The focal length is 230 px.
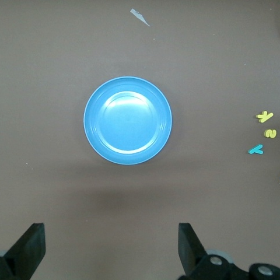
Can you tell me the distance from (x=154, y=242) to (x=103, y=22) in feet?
1.768

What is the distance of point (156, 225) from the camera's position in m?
0.563

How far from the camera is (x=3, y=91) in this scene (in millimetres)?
503

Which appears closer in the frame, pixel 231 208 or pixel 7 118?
pixel 7 118

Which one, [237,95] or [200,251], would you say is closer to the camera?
[200,251]

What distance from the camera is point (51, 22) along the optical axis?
0.494m

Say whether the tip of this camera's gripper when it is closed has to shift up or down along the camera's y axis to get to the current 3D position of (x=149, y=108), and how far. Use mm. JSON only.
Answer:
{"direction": "up", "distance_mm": 137}

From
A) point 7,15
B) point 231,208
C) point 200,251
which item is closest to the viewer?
point 200,251

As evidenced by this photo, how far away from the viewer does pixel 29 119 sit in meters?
0.514

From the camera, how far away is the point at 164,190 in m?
0.555

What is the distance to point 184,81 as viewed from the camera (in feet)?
1.736

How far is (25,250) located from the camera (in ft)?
0.385

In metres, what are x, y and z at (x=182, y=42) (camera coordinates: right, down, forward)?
(0.095, -0.220, 0.519)

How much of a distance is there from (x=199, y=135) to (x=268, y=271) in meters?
0.463

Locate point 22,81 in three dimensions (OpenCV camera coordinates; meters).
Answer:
(-0.272, -0.134, 0.504)

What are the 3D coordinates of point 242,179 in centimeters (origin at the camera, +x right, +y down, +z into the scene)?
(25.0, 9.7, 56.5)

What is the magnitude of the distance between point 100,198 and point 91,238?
0.360 feet

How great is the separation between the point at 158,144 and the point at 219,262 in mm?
423

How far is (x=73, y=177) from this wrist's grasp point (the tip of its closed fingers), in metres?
0.400

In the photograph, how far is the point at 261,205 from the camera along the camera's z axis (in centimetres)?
57.6

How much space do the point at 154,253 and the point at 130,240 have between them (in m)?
0.072

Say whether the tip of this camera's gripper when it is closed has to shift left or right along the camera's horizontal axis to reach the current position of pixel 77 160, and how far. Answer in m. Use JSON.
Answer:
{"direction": "left", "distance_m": 0.129}

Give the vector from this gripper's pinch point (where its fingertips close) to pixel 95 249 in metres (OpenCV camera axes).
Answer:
(-0.093, 0.213, 0.397)

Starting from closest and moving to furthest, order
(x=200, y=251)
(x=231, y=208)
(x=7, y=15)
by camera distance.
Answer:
(x=200, y=251)
(x=7, y=15)
(x=231, y=208)

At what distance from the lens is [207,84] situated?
21.00 inches

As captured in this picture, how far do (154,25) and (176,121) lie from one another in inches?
8.65
